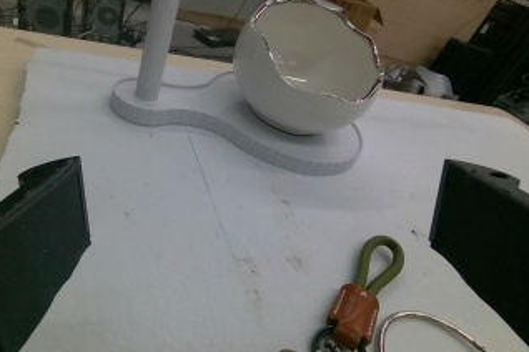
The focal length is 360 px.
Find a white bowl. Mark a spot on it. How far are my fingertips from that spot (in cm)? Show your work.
Where the fingertips would meet: pixel (253, 176), depth ~ 11.4 cm
White bowl: pixel (310, 73), depth ~ 38.0 cm
Forward = object depth - fingertip depth = 38.0 - 11.4 = 26.6 cm
Right of the fingertips ~ 8.2 cm
Down from the fingertips ~ -9.0 cm
Straight-line distance = sqrt(forward**2 + right**2 + down**2) = sqrt(26.6**2 + 8.2**2 + (-9.0)**2) = 29.3 cm
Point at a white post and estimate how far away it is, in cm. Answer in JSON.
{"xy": [167, 19], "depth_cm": 27.5}
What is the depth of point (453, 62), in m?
2.989
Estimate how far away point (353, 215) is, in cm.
29.3
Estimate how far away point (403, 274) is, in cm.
25.4
